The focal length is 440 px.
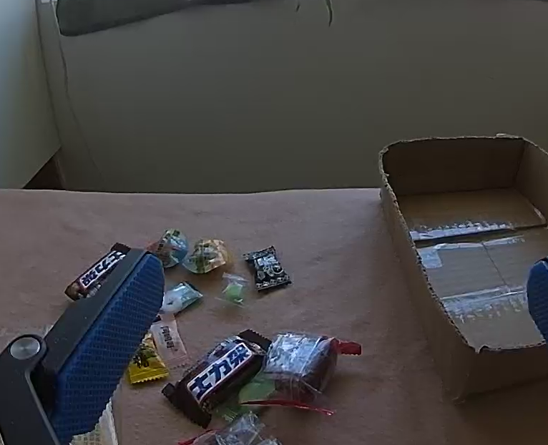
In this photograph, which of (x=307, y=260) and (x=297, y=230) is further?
(x=297, y=230)

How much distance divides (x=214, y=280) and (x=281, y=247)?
2.73 inches

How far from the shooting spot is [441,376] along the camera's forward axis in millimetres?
266

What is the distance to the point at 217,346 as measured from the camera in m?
0.297

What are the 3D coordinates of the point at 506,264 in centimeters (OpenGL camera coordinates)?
(19.7, -4.4, -34.3)

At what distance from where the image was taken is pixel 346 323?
12.68 inches

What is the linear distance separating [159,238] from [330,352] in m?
0.218

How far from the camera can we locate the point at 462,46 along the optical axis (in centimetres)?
71.8

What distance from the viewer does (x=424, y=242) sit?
15.04 inches

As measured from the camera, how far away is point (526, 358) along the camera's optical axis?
0.696ft

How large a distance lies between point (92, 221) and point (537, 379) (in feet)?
1.395

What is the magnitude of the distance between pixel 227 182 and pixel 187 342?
61.7 cm

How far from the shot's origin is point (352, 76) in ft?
2.515

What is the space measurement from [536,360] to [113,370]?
0.226 m

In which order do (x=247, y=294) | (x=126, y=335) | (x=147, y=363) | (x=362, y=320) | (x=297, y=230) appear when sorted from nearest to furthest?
(x=126, y=335) < (x=147, y=363) < (x=362, y=320) < (x=247, y=294) < (x=297, y=230)

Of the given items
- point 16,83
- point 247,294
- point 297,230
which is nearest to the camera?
point 247,294

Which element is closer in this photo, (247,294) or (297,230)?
(247,294)

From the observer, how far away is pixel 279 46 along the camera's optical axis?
0.741 metres

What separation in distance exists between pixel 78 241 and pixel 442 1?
2.282ft

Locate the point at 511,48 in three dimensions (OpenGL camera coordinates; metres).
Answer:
(0.457, 0.324, -0.711)

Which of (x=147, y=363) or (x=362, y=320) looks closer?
(x=147, y=363)

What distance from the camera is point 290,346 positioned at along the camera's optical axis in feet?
0.894

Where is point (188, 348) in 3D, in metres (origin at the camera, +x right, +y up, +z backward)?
(-0.064, -0.094, -0.314)
